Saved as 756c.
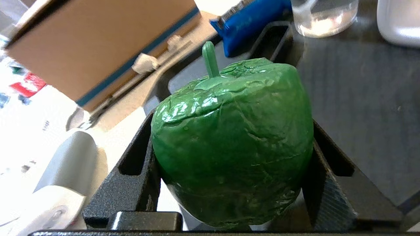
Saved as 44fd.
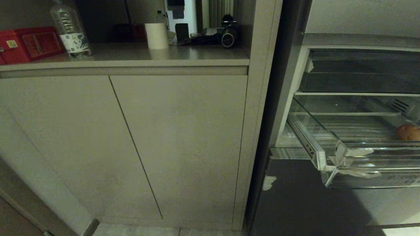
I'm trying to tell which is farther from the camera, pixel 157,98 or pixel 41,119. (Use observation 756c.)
Pixel 41,119.

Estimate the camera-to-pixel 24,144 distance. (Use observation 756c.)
About 0.332 meters.

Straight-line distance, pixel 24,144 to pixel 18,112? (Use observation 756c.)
About 0.059 meters.

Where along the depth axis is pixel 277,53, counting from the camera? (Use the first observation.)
About 0.237 meters.

